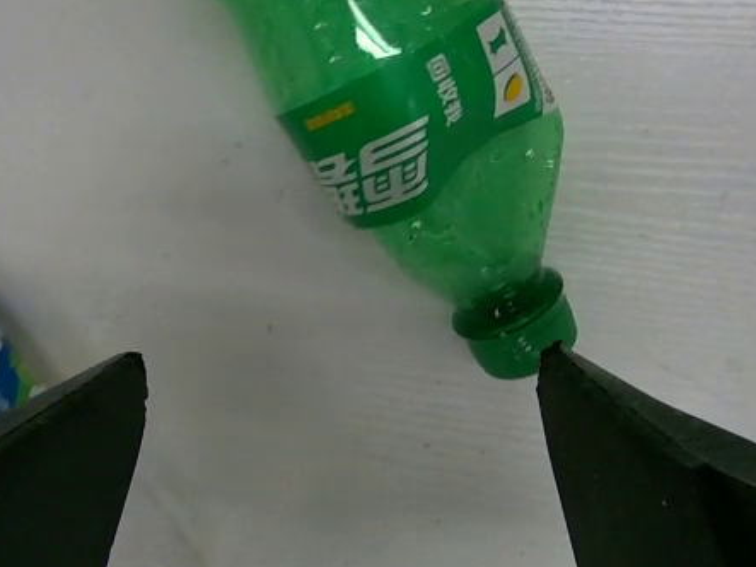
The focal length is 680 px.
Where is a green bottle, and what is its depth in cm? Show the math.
Location: (413, 99)
Edges: (296, 143), (511, 13)
Span in the image = √((511 - 296)² + (143 - 13)²) = 251 px
Actual span ≈ 5.6 cm
Distance from the camera = focal length · actual span / span in the image = 680 · 5.6 / 251 = 15.2 cm
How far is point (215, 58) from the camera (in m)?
0.199
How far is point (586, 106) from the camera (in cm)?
18.8
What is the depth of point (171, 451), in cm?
23.7
